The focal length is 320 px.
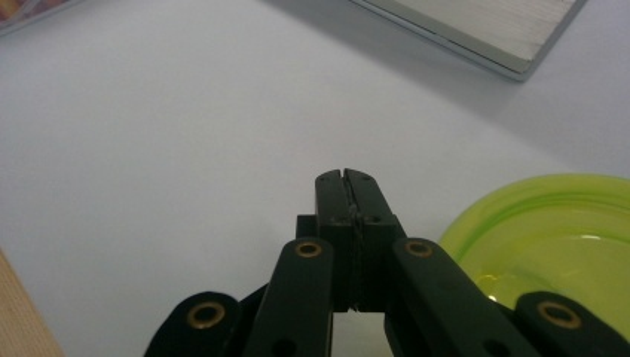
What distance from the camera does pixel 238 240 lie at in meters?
0.167

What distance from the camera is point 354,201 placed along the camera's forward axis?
0.301 ft

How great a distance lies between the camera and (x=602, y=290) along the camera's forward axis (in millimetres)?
129

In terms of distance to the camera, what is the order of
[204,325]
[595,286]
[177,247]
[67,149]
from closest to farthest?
[204,325], [595,286], [177,247], [67,149]

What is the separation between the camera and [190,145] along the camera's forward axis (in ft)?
0.641

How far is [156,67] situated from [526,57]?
0.240 metres

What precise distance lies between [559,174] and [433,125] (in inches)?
2.69

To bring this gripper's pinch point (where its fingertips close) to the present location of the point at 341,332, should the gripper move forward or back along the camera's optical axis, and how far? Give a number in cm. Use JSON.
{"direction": "forward", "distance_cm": 3.2}

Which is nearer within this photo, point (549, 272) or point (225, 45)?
point (549, 272)

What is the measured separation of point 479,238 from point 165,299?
0.156 meters

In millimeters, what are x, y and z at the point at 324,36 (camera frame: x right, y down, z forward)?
(7, -102, 232)

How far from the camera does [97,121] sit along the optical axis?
20.7 centimetres

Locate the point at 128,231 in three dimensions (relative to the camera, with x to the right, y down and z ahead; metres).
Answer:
(-0.100, 0.029, 0.172)

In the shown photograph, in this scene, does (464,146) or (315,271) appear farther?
(464,146)

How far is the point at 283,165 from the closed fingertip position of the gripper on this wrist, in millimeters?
79

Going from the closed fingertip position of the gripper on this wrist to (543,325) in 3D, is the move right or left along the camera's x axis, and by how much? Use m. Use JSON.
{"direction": "right", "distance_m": 0.029}

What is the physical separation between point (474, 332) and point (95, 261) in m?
0.182

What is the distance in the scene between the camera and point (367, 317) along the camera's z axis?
14.7 centimetres

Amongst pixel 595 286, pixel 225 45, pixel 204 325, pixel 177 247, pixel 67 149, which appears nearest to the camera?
pixel 204 325

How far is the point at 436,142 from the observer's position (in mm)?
186

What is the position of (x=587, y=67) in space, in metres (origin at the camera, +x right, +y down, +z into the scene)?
(0.175, -0.071, 0.205)

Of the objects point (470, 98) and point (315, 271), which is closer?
point (315, 271)

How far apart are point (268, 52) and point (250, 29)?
0.099 ft

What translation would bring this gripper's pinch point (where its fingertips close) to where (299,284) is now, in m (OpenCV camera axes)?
(-0.012, 0.013, -0.052)

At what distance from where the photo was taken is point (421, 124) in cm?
19.2

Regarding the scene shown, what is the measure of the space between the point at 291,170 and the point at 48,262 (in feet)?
0.445

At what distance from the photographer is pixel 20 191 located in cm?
18.7
